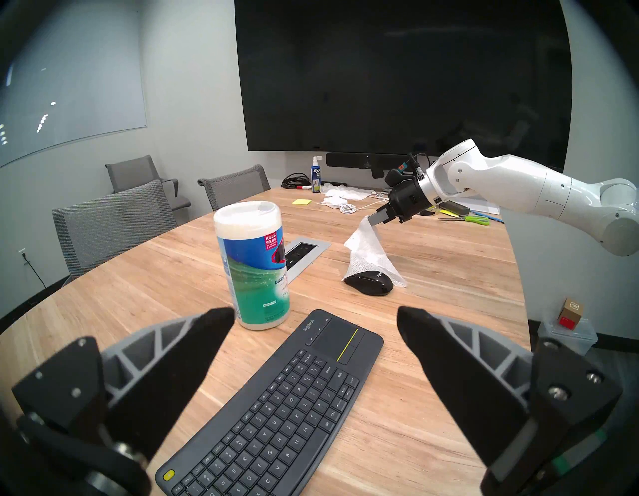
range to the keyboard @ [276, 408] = 288 mm
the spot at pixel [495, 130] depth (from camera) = 890 mm
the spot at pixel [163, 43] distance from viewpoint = 1658 mm
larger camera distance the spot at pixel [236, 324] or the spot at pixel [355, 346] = the spot at pixel [236, 324]
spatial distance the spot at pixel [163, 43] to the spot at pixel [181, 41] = 287 mm
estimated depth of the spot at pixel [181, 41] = 1565 mm
